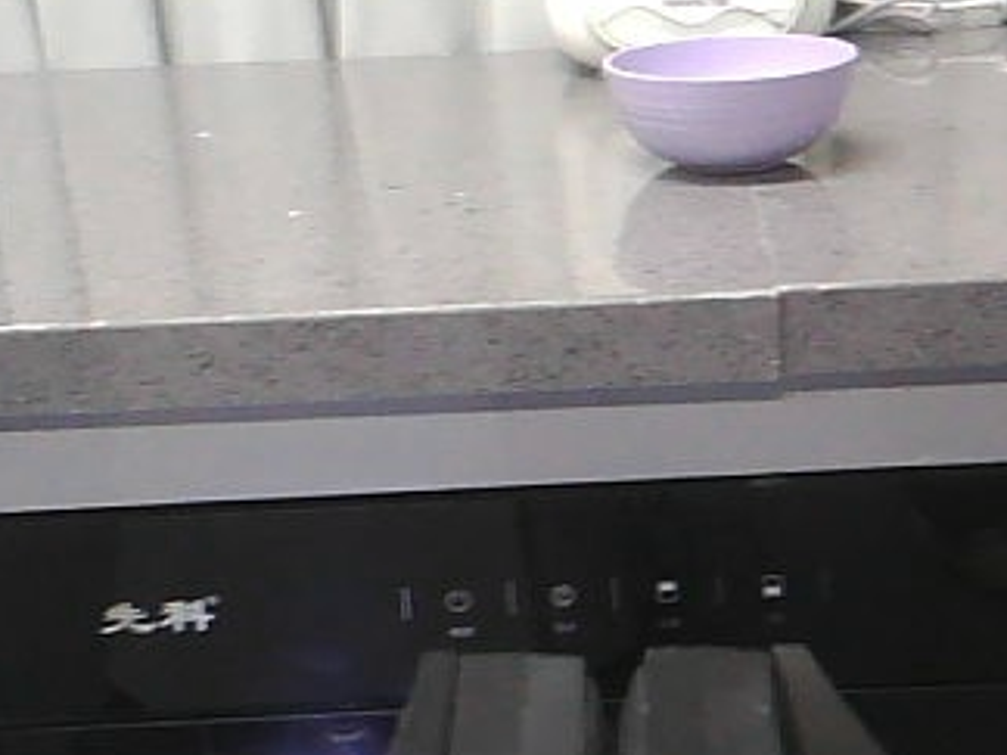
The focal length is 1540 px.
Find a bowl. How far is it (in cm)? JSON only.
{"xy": [731, 107], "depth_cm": 76.5}
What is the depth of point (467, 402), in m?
0.66
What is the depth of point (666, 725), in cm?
10.4
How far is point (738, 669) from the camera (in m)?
0.11
